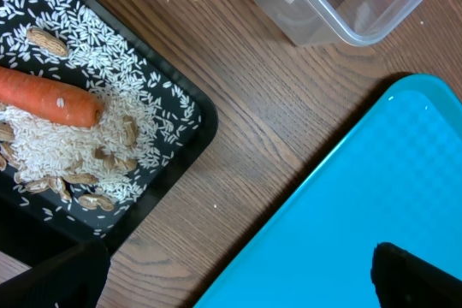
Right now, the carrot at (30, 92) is 20 cm from the gripper tips.
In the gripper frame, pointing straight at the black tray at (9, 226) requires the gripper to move down.
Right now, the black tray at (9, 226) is 23 cm from the gripper tips.
